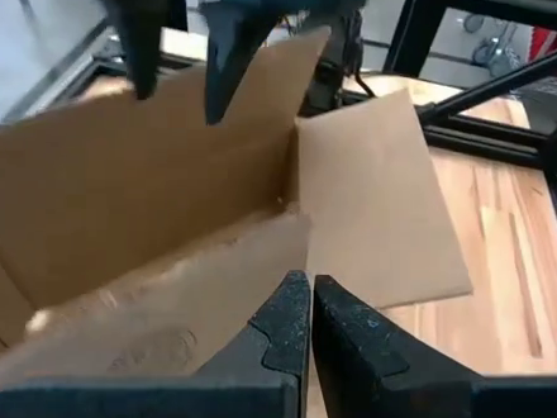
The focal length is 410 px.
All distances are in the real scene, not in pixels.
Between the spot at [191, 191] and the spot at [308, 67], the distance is 14.9 centimeters.
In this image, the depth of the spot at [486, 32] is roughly 278.6 centimeters.
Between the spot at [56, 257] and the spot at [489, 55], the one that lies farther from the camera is the spot at [489, 55].
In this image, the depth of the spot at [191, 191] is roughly 37.5 centimeters.
